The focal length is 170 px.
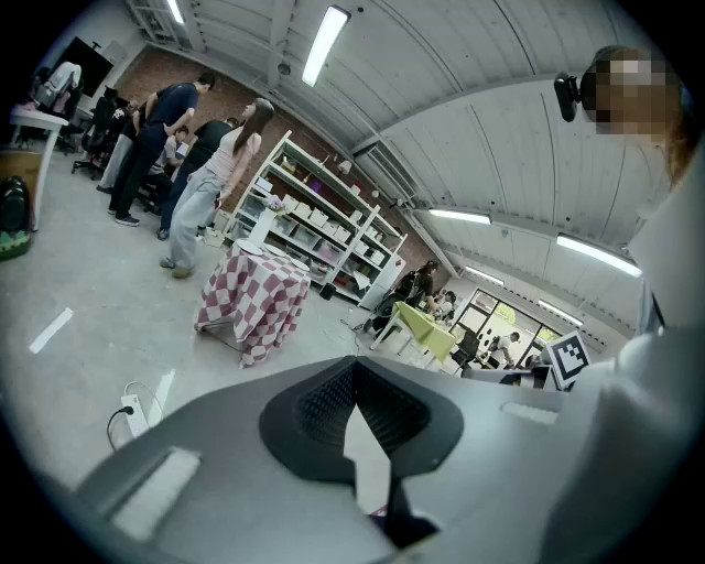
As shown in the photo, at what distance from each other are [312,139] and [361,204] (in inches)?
63.90

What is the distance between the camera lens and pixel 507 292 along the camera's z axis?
451.1cm

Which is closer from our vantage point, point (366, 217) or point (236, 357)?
point (236, 357)

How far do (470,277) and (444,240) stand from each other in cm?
194.2

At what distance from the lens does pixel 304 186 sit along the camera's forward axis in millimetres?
2357

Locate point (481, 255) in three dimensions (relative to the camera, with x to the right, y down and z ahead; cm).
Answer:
(344.6, -62.9, 385.8)

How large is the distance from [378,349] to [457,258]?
427.7 cm

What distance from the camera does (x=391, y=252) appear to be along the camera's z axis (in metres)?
3.56

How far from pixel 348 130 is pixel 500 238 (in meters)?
3.67

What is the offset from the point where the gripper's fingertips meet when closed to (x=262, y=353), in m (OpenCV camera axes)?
(-0.557, 0.395, 0.761)

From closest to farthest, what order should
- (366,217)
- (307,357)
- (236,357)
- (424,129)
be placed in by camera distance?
(236,357)
(307,357)
(424,129)
(366,217)

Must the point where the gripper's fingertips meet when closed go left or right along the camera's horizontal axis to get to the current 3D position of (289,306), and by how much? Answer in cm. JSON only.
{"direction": "left", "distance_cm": 37.0}

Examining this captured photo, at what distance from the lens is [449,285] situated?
19.166 feet

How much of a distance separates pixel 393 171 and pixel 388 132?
32.70 inches

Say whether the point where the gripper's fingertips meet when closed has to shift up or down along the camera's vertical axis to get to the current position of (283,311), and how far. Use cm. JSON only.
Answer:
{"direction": "down", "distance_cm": 12.9}

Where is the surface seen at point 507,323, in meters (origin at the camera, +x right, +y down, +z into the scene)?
(5.096, 1.515, 4.314)

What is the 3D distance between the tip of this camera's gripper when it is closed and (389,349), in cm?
272.7

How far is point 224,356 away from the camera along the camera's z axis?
81.8 cm

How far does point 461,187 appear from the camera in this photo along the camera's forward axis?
231.9cm

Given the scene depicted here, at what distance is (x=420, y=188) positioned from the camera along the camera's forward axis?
9.291ft

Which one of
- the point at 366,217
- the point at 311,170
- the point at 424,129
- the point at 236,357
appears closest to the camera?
the point at 236,357

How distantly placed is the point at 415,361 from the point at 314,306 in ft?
6.56

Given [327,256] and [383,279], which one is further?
[383,279]

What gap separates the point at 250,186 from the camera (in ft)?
6.61

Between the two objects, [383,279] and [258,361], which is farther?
[383,279]

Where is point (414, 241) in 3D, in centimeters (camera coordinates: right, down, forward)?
(173.9, -105.9, 462.0)

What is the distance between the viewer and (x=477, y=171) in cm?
178.1
